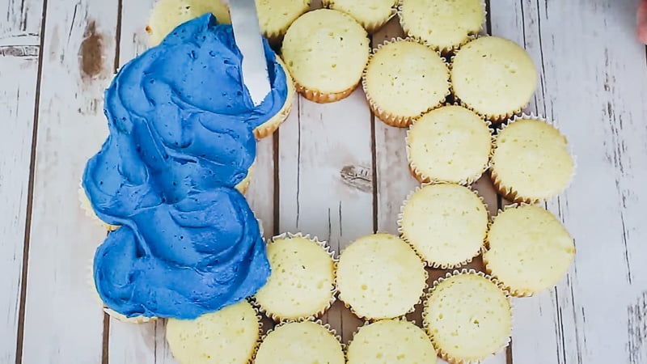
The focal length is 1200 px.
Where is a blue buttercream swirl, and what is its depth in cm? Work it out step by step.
Pixel: (179, 176)
Endpoints: (165, 315), (201, 16)
Apparent span = √((201 - 165)² + (315 - 16)²) = 301 px
Real span ≈ 22.1 cm
Depth = focal length × real span / apparent span = 1200 × 22.1 / 301 = 88.1 cm
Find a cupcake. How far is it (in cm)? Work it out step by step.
Pixel: (528, 250)
Endpoints: (505, 209), (548, 287)
Apparent span = √((548 - 505)² + (287 - 209)²) = 89 px
Real span ≈ 6.8 cm
Depth = focal length × real span / apparent span = 1200 × 6.8 / 89 = 91.7 cm
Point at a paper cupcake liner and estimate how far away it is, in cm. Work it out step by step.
Pixel: (418, 252)
Endpoints: (399, 210), (482, 251)
Apparent span = √((482 - 399)² + (251 - 210)²) = 93 px
Real span ≈ 7.1 cm
Depth = focal length × real span / apparent span = 1200 × 7.1 / 93 = 91.6 cm
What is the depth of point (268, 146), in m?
0.968
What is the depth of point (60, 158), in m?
0.958
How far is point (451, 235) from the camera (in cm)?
90.6
